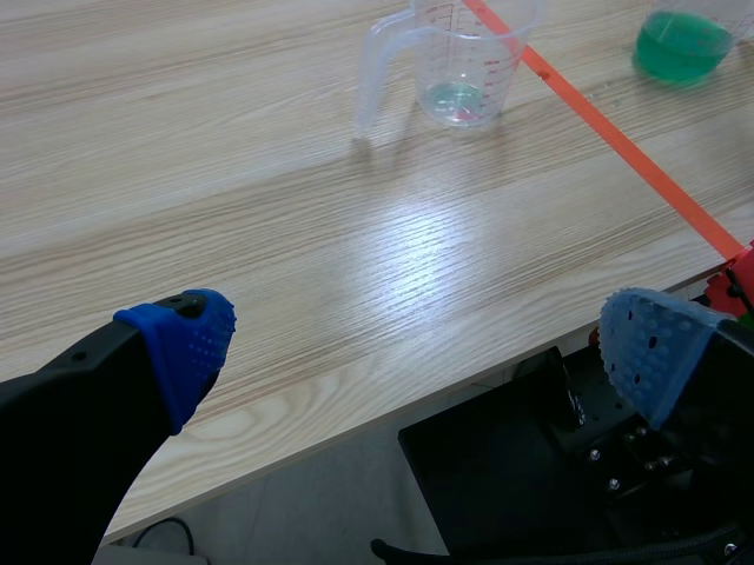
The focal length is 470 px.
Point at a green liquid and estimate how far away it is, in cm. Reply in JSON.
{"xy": [679, 46], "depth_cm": 39.9}
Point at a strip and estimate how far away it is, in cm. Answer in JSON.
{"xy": [668, 188], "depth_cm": 35.3}
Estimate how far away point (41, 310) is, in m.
0.290
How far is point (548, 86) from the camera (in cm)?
41.7
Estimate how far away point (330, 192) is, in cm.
34.6
